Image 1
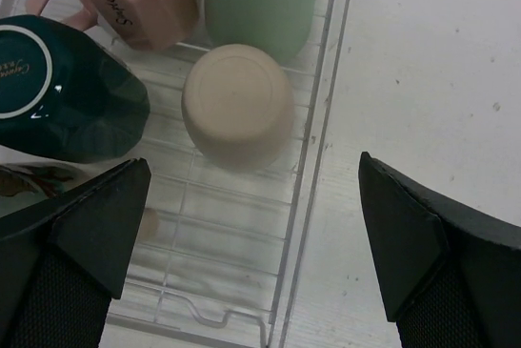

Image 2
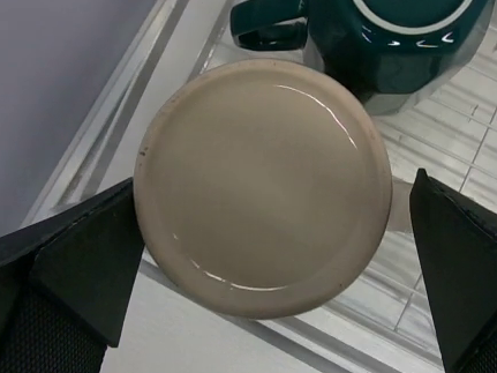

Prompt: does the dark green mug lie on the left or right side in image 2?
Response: Right.

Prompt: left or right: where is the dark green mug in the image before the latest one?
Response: Left.

